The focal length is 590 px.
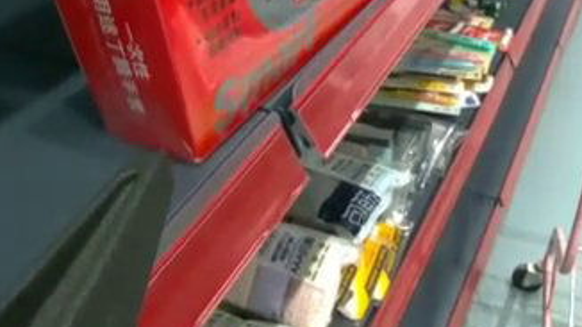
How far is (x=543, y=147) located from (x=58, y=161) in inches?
60.81

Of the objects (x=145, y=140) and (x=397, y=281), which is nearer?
(x=145, y=140)

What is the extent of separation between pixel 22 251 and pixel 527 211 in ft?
4.548

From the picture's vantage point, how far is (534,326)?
1237 mm

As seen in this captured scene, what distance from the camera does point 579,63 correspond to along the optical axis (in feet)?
6.309

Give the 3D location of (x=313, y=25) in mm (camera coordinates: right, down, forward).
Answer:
(14, -82, 366)

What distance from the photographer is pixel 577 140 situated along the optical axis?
5.423ft

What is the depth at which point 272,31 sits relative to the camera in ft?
1.073

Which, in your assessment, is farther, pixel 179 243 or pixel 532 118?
pixel 532 118

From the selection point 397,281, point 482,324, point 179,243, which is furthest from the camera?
point 482,324

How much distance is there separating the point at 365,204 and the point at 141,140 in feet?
1.449

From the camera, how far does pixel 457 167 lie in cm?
91.9

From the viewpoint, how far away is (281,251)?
716mm

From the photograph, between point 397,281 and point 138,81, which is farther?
point 397,281

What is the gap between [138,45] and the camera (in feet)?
0.915

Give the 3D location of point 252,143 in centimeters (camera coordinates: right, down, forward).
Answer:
(-2.0, -0.9, 32.0)

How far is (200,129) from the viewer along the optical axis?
300mm

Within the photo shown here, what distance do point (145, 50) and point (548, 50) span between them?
1737 millimetres

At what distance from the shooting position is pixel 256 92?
13.06 inches

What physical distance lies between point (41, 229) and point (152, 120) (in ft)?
0.241

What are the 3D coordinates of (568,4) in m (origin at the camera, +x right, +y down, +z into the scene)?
(0.958, -0.547, 1.985)

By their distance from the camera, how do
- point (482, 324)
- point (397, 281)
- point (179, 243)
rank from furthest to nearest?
1. point (482, 324)
2. point (397, 281)
3. point (179, 243)

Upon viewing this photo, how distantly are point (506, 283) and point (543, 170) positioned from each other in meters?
0.407
